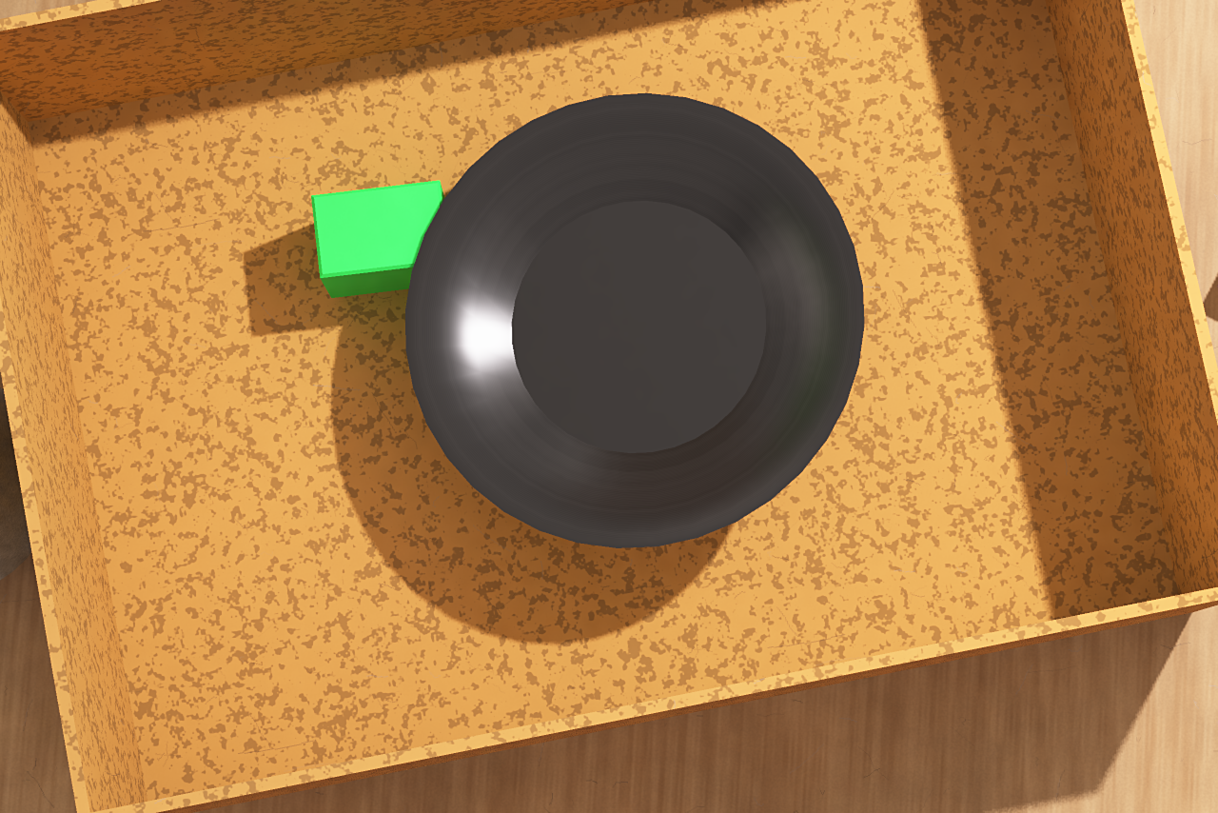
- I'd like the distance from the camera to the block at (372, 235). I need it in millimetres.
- 1002 millimetres
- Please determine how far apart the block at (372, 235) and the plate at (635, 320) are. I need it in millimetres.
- 96 millimetres
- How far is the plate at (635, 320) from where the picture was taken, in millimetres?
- 998 millimetres
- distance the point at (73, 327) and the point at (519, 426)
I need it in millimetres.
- 173 millimetres
